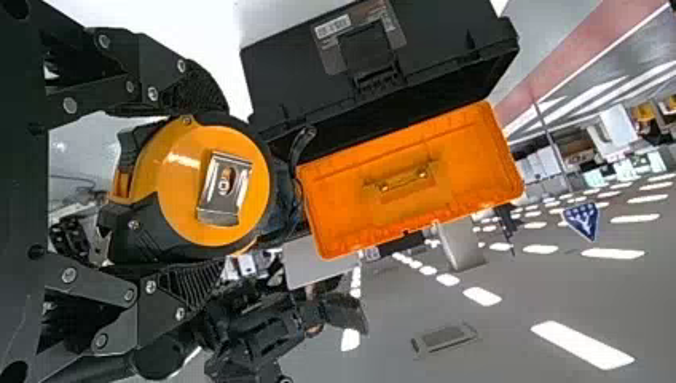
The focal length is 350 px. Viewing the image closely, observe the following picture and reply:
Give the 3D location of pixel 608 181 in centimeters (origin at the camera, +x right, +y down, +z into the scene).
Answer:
(722.9, -24.0, 916.9)

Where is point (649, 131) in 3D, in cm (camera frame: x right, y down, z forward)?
(739.8, -138.9, 813.9)

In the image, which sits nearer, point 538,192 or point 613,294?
point 613,294

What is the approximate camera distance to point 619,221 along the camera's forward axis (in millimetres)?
7159

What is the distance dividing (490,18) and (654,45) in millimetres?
4932

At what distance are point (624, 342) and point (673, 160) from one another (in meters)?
8.002

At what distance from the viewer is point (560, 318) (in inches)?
153.98

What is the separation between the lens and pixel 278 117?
1.454ft

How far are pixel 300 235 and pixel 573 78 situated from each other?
4.234 m

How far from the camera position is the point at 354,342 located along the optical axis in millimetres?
5117

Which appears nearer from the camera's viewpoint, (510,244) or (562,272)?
(562,272)

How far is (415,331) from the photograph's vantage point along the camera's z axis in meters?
4.850

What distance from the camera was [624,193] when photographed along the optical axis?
8493 mm

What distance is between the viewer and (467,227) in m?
8.252

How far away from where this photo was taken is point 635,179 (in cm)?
884.6

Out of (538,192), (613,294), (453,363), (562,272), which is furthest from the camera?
(538,192)

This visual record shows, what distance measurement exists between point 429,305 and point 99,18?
6022mm

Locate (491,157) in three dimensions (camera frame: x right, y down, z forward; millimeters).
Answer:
(268, -57, 602)

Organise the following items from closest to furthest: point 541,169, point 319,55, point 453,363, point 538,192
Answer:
point 319,55, point 453,363, point 541,169, point 538,192

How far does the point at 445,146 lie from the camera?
2.054ft

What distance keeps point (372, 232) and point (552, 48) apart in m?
3.367

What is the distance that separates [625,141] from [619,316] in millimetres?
5579

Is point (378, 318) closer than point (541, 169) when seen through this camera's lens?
Yes
